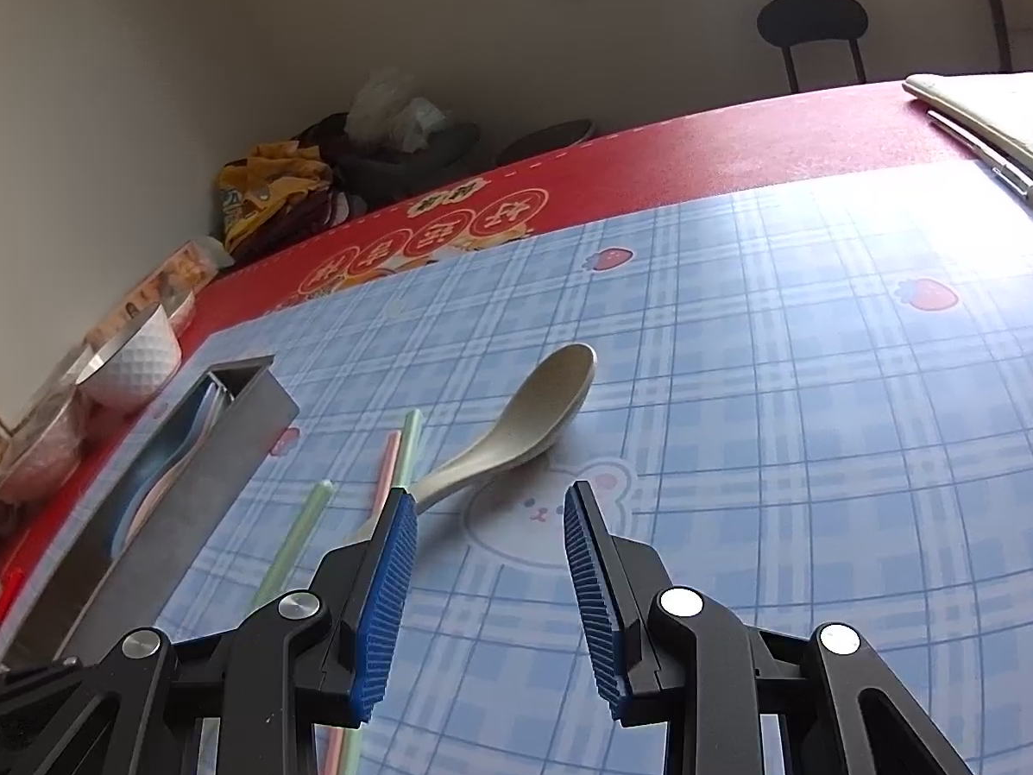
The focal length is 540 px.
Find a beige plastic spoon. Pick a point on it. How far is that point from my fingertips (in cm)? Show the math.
Where the fingertips would meet: pixel (489, 525), depth ≈ 12.9 cm
Beige plastic spoon: pixel (554, 390), depth ≈ 21.1 cm
Forward = object depth - fingertip depth = 21.1 - 12.9 = 8.2 cm
Right of the fingertips ≈ 2.7 cm
Down from the fingertips ≈ -3.2 cm
Total distance = √(forward² + right² + down²) = √(8.2² + 2.7² + (-3.2)²) = 9.2 cm
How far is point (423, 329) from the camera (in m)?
0.337
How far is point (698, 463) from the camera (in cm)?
17.2
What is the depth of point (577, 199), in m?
0.393
